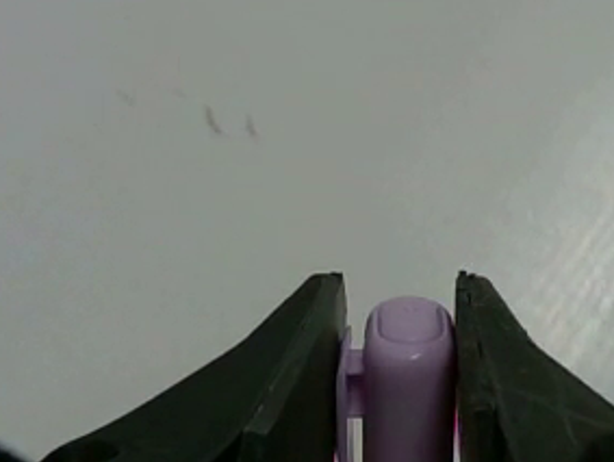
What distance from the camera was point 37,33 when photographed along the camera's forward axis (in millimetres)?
387

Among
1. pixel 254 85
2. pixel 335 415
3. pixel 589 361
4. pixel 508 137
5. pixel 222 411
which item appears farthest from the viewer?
pixel 254 85

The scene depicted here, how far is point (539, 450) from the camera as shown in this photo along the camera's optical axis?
73 millimetres

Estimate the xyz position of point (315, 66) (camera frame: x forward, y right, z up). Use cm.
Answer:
(35.9, 0.4, 6.9)

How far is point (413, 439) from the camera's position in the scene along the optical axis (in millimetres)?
127

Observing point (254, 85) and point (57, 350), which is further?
point (254, 85)

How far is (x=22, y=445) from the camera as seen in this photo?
32.8 cm

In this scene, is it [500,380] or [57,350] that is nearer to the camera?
[500,380]

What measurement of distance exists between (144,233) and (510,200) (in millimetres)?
145

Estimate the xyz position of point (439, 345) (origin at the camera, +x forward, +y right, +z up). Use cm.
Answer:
(12.5, 2.0, -1.7)

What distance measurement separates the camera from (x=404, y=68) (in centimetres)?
35.1

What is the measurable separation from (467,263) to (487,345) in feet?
0.708

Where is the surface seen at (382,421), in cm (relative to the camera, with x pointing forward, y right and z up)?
(12.7, 1.1, -2.8)

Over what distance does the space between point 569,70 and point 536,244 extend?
77 millimetres

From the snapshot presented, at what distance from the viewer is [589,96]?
0.333 metres

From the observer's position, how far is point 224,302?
1.090 feet

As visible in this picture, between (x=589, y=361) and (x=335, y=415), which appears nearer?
(x=335, y=415)

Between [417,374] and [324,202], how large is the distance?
0.713 ft

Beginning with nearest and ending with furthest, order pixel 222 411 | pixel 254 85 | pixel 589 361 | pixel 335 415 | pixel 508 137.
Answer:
pixel 222 411 < pixel 335 415 < pixel 589 361 < pixel 508 137 < pixel 254 85

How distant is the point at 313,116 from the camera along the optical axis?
13.83 inches

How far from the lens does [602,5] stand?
345 mm

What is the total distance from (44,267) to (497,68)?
0.649ft

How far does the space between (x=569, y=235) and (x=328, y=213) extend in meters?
0.094
